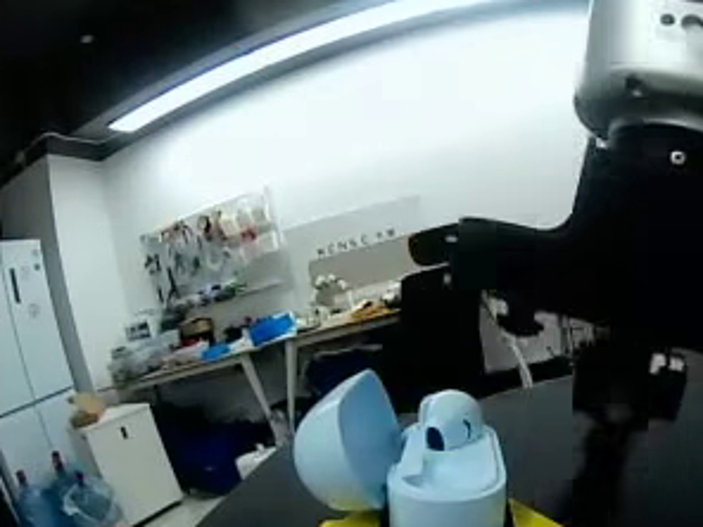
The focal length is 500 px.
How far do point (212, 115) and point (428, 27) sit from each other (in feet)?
5.47

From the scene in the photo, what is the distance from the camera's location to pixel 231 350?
2.92m

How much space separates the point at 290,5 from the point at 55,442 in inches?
123.66

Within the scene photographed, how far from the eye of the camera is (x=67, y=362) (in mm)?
3198

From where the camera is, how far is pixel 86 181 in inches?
145.13

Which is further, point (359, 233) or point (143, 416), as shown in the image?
point (359, 233)

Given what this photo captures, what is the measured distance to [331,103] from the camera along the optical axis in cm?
329.0

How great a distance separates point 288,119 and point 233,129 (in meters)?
0.44

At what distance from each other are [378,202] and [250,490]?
2.71m

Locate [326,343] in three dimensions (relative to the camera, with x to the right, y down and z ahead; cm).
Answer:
(-15.5, 47.3, 299.5)

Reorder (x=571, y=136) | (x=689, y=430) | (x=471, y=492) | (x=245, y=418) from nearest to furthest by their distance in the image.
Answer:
(x=471, y=492), (x=689, y=430), (x=571, y=136), (x=245, y=418)

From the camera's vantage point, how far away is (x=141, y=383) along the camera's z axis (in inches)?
118.98

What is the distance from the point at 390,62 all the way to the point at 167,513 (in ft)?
10.16

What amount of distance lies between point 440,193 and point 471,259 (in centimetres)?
294.7

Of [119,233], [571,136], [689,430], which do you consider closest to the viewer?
[689,430]

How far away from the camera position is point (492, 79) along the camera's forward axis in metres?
2.97

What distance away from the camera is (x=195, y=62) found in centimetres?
309.5

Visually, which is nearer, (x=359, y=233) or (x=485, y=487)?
(x=485, y=487)

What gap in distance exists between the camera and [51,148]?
3.34 m

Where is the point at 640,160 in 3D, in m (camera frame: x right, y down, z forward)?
(0.096, -0.038, 0.149)

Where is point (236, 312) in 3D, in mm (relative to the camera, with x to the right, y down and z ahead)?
(-819, 326, 3473)

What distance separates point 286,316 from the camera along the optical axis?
3.04 m
